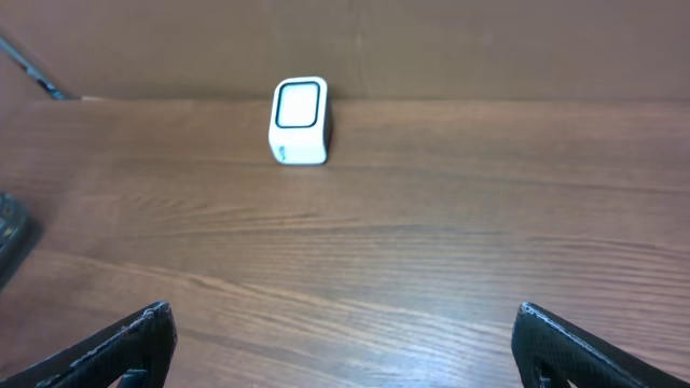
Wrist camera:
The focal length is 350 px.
What distance is the spot at pixel x=211, y=137 from the camera at?
67.6 cm
Can you see whether the spot at pixel x=613, y=70 or the spot at pixel x=196, y=87 is farther from the camera?
The spot at pixel x=196, y=87
What's the length of the vector from the spot at pixel x=110, y=350 to the spot at pixel x=123, y=223?
61.5 cm
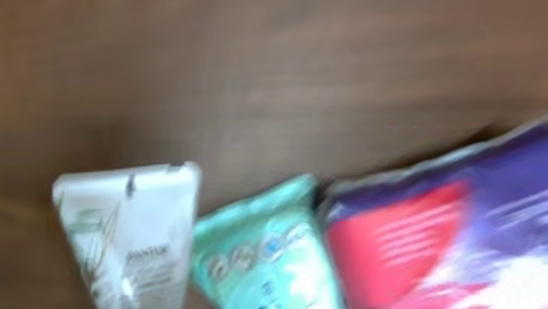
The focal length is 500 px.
What distance is the spot at pixel x=410, y=200 from the camera at?
24.6 cm
Can you see whether the spot at pixel x=525, y=56 or the spot at pixel x=37, y=255 is farther from the camera?
The spot at pixel x=525, y=56
What's the length of the vector from the spot at pixel x=456, y=168 to the spot at pixel x=452, y=33?
9.3 cm
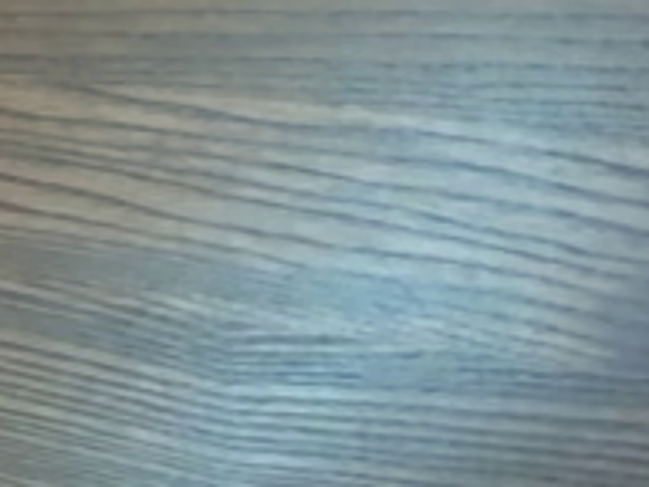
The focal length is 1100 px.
What distance is the spot at pixel x=238, y=123 from the camera at?
36.2 cm
What's the length of the vector from the spot at pixel x=157, y=116 to the spot at pixel x=390, y=1?
8.5 cm
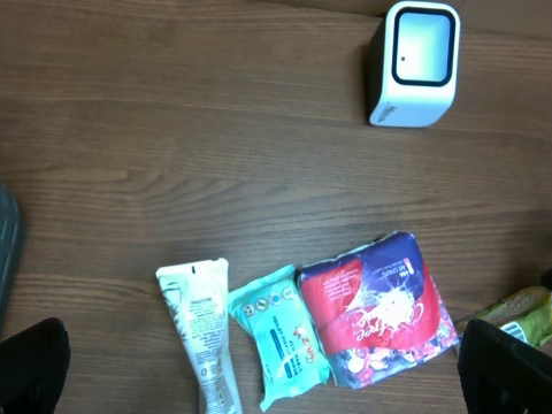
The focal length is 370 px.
What distance is the spot at pixel x=252, y=40 from the camera at?
48.6 cm
What's the length of the vector from the spot at pixel x=61, y=238 to the spot at pixel x=222, y=274?
18.2 cm
